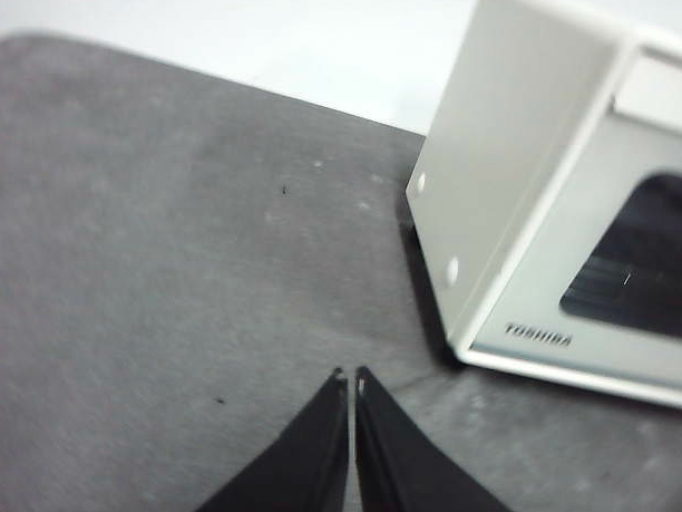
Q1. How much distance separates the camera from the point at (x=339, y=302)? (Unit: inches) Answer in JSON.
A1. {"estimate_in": 13.5}

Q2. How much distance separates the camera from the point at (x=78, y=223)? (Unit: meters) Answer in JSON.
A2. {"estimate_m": 0.335}

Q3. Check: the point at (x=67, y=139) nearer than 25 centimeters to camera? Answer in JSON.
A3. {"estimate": false}

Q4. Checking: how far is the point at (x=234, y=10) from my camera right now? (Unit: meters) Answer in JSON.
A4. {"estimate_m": 0.628}

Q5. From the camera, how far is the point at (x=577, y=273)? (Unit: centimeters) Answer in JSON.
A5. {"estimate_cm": 25.4}

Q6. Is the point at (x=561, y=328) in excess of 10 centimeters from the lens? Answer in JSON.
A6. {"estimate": true}

